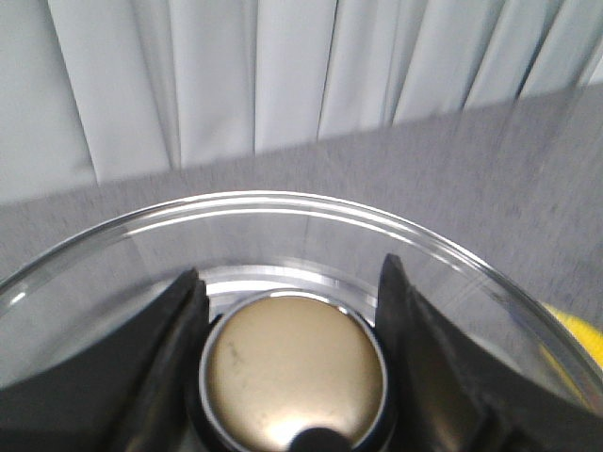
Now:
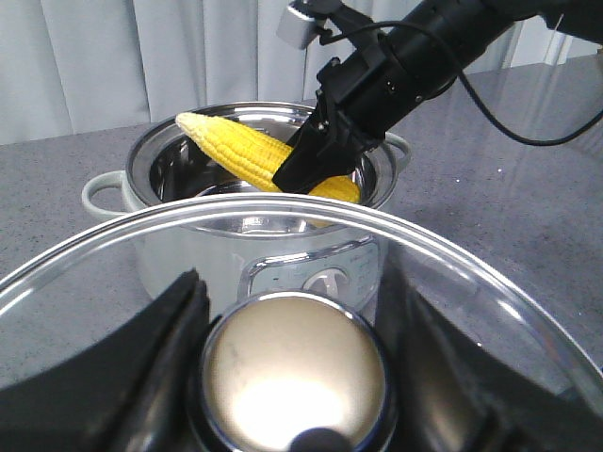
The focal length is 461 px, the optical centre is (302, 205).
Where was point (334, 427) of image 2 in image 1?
moved
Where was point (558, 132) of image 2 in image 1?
out of view
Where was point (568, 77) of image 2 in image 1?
out of view
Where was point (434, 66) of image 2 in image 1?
moved
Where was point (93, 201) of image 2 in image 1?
out of view
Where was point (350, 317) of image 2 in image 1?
moved
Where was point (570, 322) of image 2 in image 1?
out of view
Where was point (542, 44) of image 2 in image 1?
out of view
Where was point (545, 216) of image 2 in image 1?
out of view
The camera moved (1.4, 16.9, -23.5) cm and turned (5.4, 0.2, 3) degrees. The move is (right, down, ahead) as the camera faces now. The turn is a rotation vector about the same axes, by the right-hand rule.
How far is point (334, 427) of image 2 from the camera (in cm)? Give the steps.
Same point in image 1: it moved, so can't triangulate
Estimated depth ≈ 8.2 cm
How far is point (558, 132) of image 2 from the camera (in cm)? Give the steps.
Same point in image 1: out of view, so can't triangulate
Estimated depth ≈ 80.9 cm
